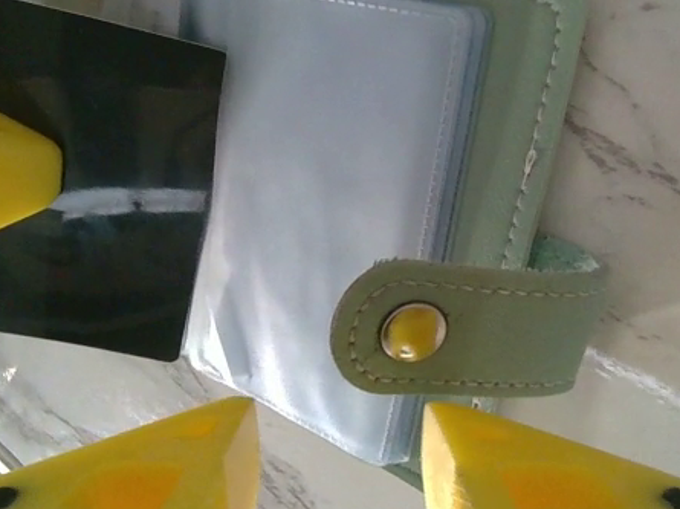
Farther one, the strap at <476, 327> or the dark card at <132, 194>?
A) the dark card B) the strap
A
